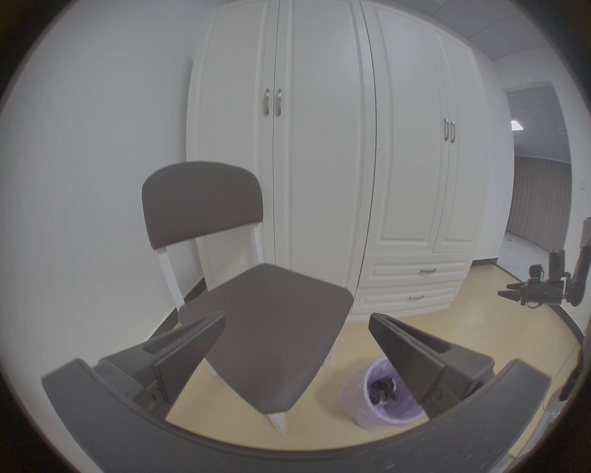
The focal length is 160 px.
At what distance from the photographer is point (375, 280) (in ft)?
2.380

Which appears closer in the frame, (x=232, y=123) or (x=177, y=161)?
(x=232, y=123)

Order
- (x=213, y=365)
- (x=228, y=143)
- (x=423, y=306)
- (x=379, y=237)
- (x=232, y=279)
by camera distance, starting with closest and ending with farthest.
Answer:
1. (x=213, y=365)
2. (x=232, y=279)
3. (x=228, y=143)
4. (x=379, y=237)
5. (x=423, y=306)

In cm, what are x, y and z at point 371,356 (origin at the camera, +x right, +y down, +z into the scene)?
(37.1, 57.7, 60.8)

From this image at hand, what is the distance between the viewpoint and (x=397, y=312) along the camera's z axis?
2.630 ft

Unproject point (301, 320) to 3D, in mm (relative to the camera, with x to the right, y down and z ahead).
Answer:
(15, 195, 348)

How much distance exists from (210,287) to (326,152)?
2.820 ft

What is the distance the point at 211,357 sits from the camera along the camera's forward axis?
244mm

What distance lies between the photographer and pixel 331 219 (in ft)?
2.106

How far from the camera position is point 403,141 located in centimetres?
51.3

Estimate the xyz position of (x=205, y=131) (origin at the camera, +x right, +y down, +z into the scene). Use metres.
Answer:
(-0.375, -0.444, 0.538)

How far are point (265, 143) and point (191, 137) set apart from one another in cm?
34.7

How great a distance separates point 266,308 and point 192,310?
19.9 centimetres

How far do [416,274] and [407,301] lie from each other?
19.2 cm

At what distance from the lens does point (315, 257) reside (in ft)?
2.306

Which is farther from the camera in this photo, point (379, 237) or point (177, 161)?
point (177, 161)

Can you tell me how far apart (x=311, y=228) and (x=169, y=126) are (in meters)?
0.955

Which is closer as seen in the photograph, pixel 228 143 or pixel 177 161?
pixel 228 143

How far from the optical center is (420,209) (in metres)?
0.601

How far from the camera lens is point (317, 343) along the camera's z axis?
28.7 centimetres

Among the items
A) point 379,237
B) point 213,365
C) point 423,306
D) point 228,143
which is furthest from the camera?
point 423,306

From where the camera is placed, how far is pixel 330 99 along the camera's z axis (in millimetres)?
482

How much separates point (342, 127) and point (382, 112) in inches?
7.41
